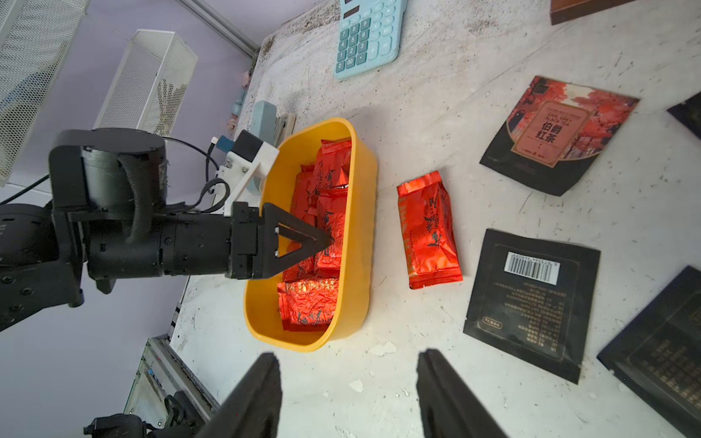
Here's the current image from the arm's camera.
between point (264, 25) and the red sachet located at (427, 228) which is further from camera Point (264, 25)
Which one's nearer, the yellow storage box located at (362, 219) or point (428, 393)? Point (428, 393)
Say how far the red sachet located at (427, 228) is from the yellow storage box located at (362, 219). 6.8cm
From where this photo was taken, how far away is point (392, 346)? 29.5cm
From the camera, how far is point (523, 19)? 28.7cm
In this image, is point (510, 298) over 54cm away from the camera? No
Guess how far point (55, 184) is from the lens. 19.5cm
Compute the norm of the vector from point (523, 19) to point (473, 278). 25.3cm
